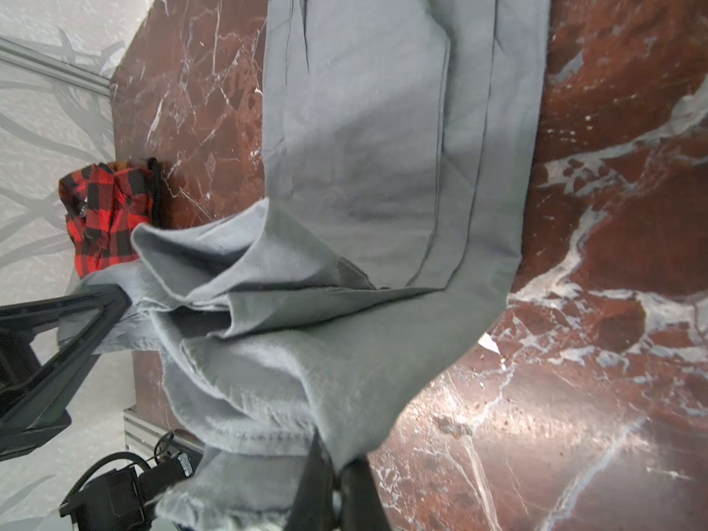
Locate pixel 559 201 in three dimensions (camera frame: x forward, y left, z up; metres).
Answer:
(0.189, -0.122, 0.036)

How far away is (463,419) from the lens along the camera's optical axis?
224 mm

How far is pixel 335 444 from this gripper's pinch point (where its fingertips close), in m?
0.019

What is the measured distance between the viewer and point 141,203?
1.440ft

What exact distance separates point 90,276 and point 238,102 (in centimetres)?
27.4

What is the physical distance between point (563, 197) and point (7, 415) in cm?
31.7

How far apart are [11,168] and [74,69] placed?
0.252m

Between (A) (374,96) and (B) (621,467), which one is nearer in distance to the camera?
(B) (621,467)

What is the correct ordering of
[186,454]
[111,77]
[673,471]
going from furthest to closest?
1. [111,77]
2. [186,454]
3. [673,471]

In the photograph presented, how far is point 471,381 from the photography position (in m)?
0.221

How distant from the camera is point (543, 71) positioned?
19.1 cm

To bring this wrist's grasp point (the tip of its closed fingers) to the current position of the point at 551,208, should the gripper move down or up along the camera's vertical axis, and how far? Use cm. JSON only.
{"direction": "up", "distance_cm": 8.4}

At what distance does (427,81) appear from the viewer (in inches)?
8.53

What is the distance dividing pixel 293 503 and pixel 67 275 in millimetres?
816

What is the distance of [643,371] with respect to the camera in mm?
171

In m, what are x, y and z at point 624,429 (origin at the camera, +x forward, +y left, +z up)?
(0.176, -0.148, -0.085)

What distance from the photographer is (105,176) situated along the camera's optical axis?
464mm

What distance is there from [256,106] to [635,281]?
0.370 meters

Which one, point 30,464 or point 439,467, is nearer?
point 439,467

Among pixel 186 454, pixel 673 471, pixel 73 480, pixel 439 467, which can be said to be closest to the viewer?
pixel 673 471

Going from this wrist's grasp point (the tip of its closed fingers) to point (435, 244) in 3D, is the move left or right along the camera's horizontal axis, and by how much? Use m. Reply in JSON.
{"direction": "right", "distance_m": 0.066}

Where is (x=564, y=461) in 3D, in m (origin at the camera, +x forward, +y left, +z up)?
(0.191, -0.127, -0.112)

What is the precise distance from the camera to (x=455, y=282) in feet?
0.691

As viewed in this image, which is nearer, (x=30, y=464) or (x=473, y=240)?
(x=473, y=240)

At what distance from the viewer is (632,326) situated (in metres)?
0.173

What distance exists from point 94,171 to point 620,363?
2.164 feet

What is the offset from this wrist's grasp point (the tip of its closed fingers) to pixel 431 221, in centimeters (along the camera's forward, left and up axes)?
(12.9, -6.4, 8.1)
